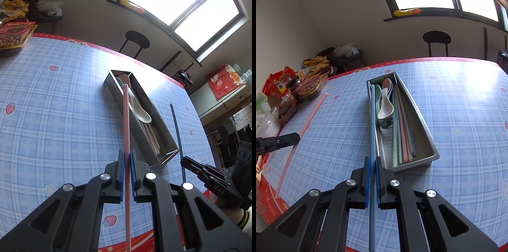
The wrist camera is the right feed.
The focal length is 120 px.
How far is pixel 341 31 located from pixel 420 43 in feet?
2.667

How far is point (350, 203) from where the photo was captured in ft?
0.206

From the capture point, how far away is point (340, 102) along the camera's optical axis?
396mm

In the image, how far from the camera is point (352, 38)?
0.973 metres

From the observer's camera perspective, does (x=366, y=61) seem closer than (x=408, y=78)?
No

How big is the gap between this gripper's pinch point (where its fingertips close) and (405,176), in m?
0.094

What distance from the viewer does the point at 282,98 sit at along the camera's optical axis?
0.441 metres

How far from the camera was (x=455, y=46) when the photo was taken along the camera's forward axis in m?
0.837

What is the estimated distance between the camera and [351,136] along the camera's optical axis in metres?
0.285

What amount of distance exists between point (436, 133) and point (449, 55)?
1.204 metres

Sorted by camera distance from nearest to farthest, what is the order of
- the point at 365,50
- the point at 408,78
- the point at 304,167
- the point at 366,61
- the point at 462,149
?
the point at 462,149 → the point at 304,167 → the point at 408,78 → the point at 365,50 → the point at 366,61

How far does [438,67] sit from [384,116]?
1.046 feet

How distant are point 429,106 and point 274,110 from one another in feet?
2.651

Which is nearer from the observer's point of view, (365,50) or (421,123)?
(421,123)

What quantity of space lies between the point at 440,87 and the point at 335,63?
0.960 metres

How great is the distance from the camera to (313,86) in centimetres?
47.1

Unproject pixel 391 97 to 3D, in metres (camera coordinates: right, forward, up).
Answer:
(0.027, 0.314, 0.078)

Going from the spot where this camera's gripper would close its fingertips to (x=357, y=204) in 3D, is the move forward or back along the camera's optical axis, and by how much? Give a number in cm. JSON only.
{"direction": "back", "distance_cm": 6.5}

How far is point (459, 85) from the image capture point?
0.286 meters

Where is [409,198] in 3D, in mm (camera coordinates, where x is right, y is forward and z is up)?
(18, 63, -45)

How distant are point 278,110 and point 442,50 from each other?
54.39 inches

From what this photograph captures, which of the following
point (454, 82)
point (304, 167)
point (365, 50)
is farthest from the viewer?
point (365, 50)

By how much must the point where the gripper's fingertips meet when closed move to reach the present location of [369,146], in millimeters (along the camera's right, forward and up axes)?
(-18, 123, -4)

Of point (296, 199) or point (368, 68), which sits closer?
point (296, 199)

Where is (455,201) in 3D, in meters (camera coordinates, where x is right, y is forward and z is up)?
(0.121, 0.135, -0.119)

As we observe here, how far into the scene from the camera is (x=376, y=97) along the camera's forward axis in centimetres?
32.1

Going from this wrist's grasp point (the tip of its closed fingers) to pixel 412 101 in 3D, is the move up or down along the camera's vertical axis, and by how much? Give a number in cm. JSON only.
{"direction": "up", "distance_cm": 9.1}
